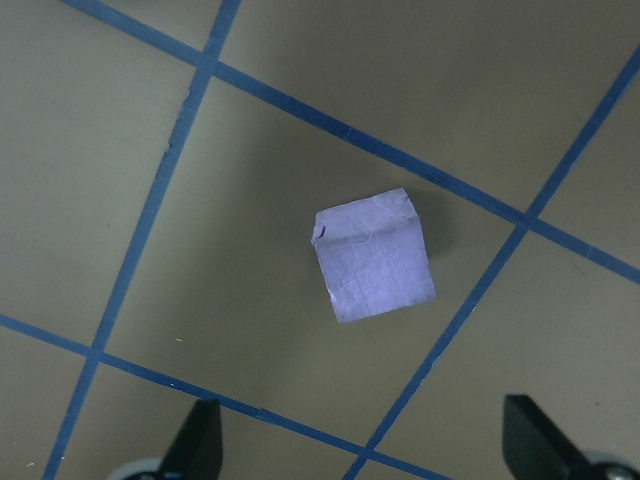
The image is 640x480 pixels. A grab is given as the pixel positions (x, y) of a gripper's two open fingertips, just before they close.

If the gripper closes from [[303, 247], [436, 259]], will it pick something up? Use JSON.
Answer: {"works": true}

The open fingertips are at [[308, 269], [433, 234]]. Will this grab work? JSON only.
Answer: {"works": true}

